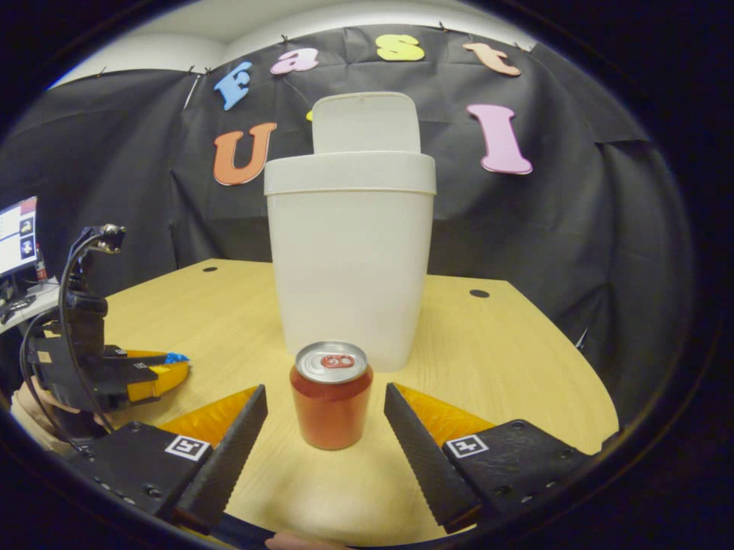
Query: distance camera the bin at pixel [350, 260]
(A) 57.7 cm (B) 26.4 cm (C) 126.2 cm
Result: (B)
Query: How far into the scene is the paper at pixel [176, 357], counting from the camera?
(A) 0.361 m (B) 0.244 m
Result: (B)
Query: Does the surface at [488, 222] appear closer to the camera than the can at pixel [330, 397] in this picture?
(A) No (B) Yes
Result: (A)
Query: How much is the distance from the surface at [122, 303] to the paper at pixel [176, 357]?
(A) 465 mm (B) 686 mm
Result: (A)
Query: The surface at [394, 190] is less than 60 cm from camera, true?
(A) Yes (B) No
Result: (A)
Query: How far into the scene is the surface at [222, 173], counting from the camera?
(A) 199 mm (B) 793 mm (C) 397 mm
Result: (B)
